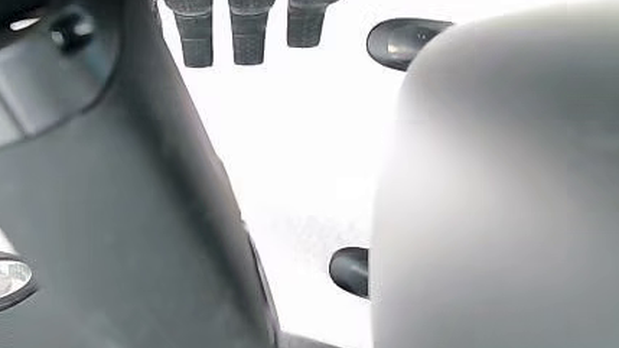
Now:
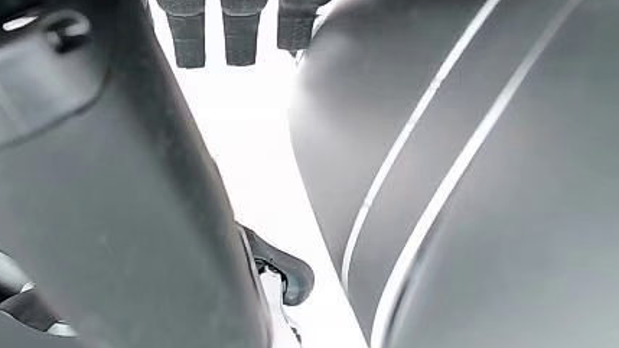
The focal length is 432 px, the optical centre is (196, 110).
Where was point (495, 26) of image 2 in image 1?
moved
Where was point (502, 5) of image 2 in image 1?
moved
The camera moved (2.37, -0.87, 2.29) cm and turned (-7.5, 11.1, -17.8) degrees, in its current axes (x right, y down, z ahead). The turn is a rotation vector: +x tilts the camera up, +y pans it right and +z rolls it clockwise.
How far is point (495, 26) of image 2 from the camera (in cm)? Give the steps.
Match in image 1: it moved, so can't triangulate
Estimated depth ≈ 8.7 cm
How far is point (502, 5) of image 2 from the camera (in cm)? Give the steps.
Match in image 1: it moved, so can't triangulate
Estimated depth ≈ 8.8 cm
